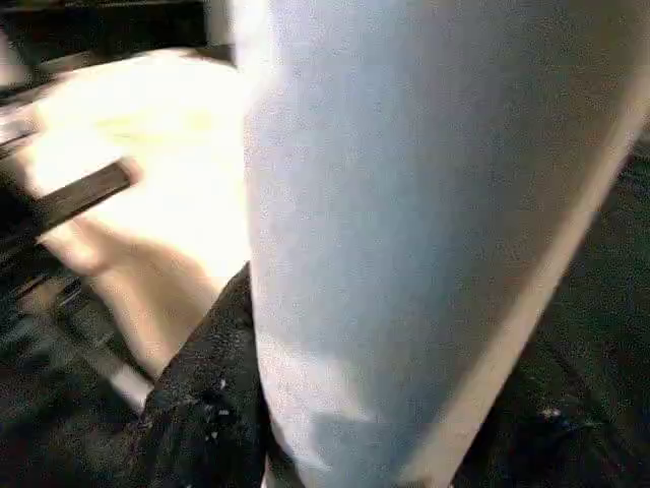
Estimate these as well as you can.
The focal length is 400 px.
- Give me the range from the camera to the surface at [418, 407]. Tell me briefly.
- 60 mm or so.
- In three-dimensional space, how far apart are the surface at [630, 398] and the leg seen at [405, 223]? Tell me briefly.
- Best guess: 217 mm.
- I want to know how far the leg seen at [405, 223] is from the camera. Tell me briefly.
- 43 mm, roughly.
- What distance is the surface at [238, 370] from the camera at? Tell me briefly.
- Close to 68 mm.
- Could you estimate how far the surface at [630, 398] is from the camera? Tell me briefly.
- Roughly 192 mm from the viewpoint.
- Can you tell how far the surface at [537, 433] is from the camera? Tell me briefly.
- About 62 mm.
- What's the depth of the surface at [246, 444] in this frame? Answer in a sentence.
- Its depth is about 68 mm.
